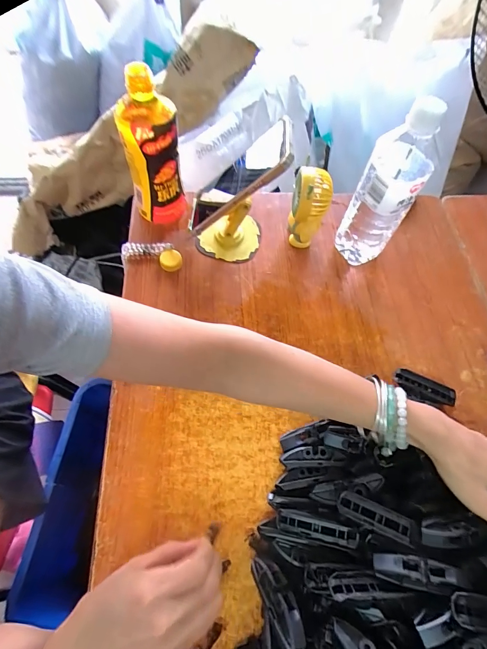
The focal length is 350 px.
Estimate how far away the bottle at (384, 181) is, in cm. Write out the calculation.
Opposite edges: (435, 97), (351, 266)
True size ≈ 23.1 cm
Size in pixels = sqrt((435 - 351)^2 + (266 - 97)^2) = 189 px
Depth = focal length * true size / size in pixels = 350 * 23.1 / 189 = 42.8 cm
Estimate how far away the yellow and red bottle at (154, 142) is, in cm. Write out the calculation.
Opposite edges: (138, 61), (155, 224)
True size ≈ 21.2 cm
Size in pixels = sqrt((155 - 138)^2 + (224 - 61)^2) = 164 px
Depth = focal length * true size / size in pixels = 350 * 21.2 / 164 = 45.2 cm
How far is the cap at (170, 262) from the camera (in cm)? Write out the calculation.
Opposite edges: (158, 260), (182, 260)
True size ≈ 3.3 cm
Size in pixels = 182 - 158 = 24 px
Depth = focal length * true size / size in pixels = 350 * 3.3 / 24 = 48.1 cm
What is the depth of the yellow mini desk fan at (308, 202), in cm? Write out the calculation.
Opposite edges: (317, 167), (303, 248)
True size ≈ 11.3 cm
Size in pixels = sqrt((317 - 303)^2 + (248 - 167)^2) = 82 px
Depth = focal length * true size / size in pixels = 350 * 11.3 / 82 = 48.2 cm
